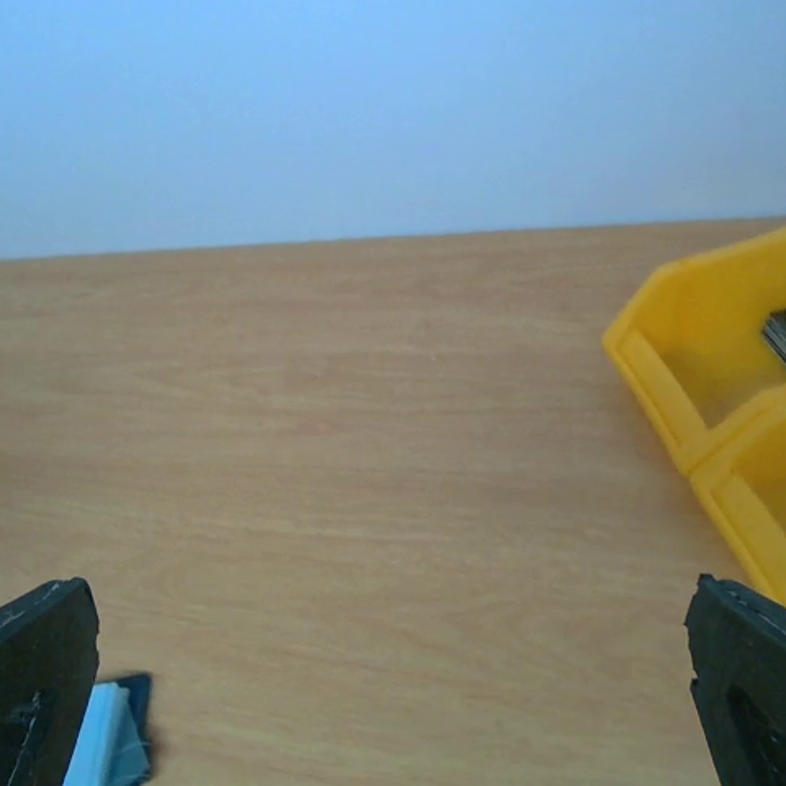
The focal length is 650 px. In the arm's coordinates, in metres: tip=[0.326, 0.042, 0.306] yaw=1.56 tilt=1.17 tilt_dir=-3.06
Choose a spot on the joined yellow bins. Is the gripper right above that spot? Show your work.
Joined yellow bins: at (785, 418)
Spot straight below the gripper: below the picture
Offset right in the picture ≈ 0.162 m
Offset up in the picture ≈ 0.169 m
Picture right, in the arm's axes = (cos(yaw), sin(yaw)) = (cos(1.56), sin(1.56)) = (0.011, 1.000)
Picture up, in the arm's axes = (-sin(yaw), cos(yaw)) = (-1.000, 0.011)
Move = offset right × picture right + offset up × picture up = 0.162 × (0.011, 1.000) + 0.169 × (-1.000, 0.011) = (-0.167, 0.164) m
New position = tip + move = (0.326, 0.042) + (-0.167, 0.164) = (0.159, 0.206) m
Distance to move = √((-0.167)² + 0.164²) = 0.234 m
Lined up (within 0.02 m)? 0.234 ≥ 0.02, so no
